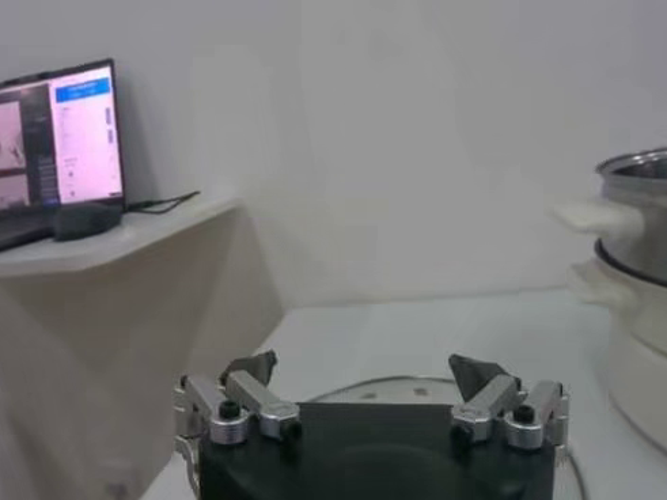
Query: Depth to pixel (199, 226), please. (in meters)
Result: Pixel (199, 226) sits about 0.822 m away.
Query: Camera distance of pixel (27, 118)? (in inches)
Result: Somewhere near 32.3 in.
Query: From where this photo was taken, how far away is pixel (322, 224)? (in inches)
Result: 30.0 in, roughly.
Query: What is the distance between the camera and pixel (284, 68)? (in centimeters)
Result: 71.0 cm from the camera.
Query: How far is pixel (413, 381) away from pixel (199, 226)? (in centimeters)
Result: They're about 49.6 cm apart.
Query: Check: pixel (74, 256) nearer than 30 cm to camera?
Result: nope
